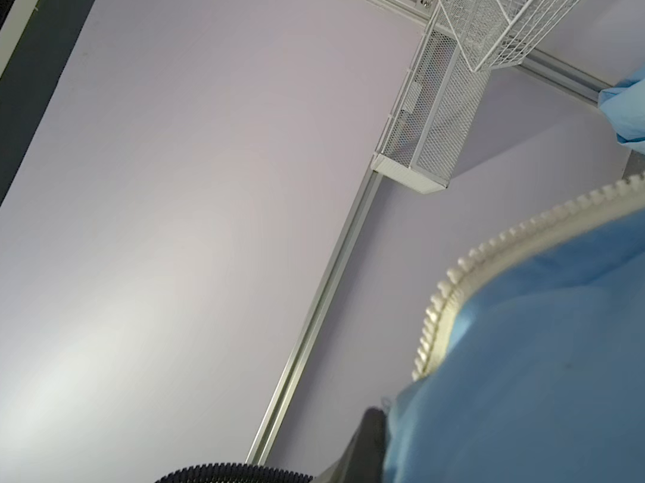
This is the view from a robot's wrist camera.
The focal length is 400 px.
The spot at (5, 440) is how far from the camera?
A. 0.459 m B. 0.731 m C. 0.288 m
B
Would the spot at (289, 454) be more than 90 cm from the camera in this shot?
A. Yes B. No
B
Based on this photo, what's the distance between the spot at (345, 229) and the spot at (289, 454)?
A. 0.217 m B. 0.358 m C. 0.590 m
B
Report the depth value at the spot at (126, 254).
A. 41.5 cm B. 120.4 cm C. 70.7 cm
C
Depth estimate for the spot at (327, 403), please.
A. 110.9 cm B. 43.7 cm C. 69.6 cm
C
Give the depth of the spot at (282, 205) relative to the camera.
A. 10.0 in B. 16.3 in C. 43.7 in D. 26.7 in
D
